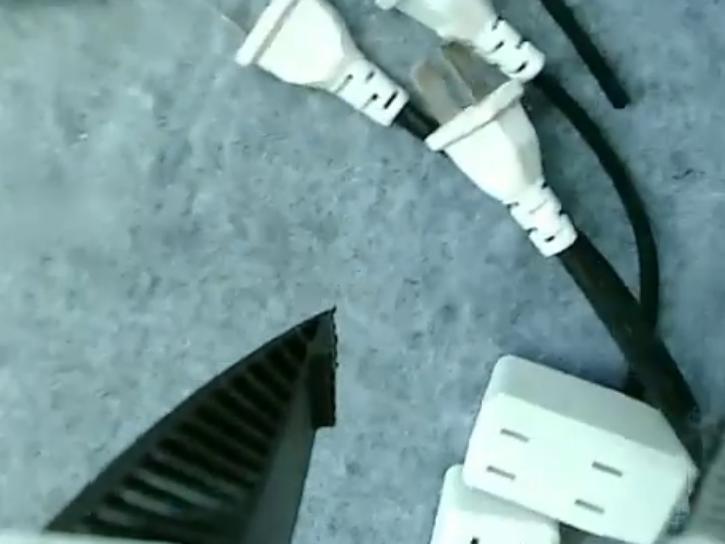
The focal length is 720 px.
Q1. i need the depth for the spot at pixel (562, 368)
Measure in cm. Tell me briefly.
A1. The camera is 19 cm from the spot at pixel (562, 368).

Q2. How far back from the lens is the spot at pixel (185, 342) (cm)? Tell me briefly.
A2. Approximately 20 cm.

Q3. Work out how far the grey carpet at pixel (100, 220) is from the camera's viewpoint. Measure in cm. Answer in a sentence.
A3. The camera is 19 cm from the grey carpet at pixel (100, 220).

Q4. how far away is the spot at pixel (83, 512) from the camera in this shot
Measure in cm. Tell me briefly.
A4. About 8 cm from the camera.

Q5. Tell me the distance between the camera and the spot at pixel (129, 298). Measure in cm. Tell me briefly.
A5. The camera is 19 cm from the spot at pixel (129, 298).

Q6. How do the spot at pixel (250, 24) and the spot at pixel (189, 371) compare, which is closer to the camera? Tell me briefly.
A6. The spot at pixel (250, 24), it seems.

